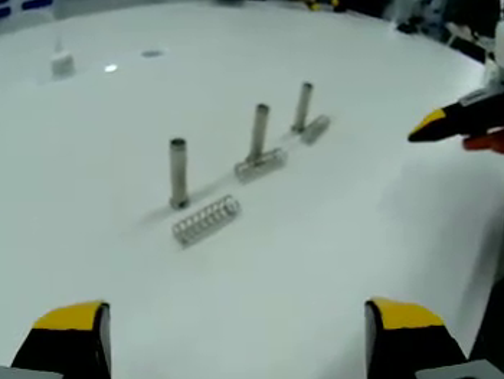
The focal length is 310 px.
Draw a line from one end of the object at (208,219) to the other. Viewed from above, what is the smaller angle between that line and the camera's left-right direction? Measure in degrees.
46 deg
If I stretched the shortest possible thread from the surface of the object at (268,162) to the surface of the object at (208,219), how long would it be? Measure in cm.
2.8 centimetres
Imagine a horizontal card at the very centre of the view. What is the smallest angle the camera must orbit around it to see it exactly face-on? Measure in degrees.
48 deg
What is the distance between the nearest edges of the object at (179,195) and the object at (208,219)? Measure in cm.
1.0 centimetres
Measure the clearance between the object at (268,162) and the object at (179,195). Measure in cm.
5.4 centimetres
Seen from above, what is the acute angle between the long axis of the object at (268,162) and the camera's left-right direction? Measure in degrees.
43 deg
